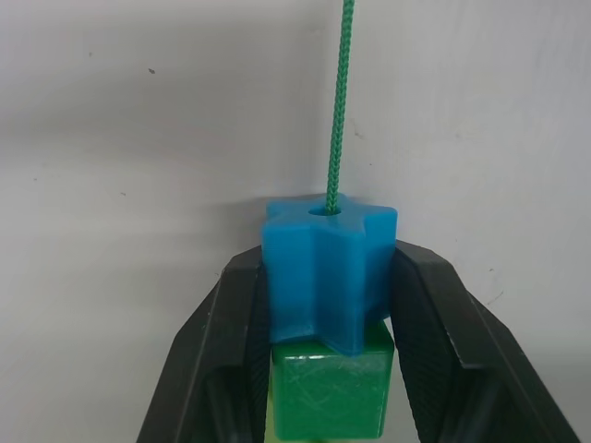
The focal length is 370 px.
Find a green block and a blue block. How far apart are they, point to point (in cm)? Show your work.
Green block: pixel (329, 394), depth ≈ 8.7 cm
Blue block: pixel (327, 262), depth ≈ 7.9 cm
Gap in the image plane ≈ 3.3 cm
Depth gap = 8.7 − 7.9 = 0.8 cm
Distance = √(gap in the image plane² + depth gap²) = √(3.3² + 0.8²) = 3.4 cm
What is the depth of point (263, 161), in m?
0.10
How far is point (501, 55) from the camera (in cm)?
9.7
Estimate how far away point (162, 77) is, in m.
0.10
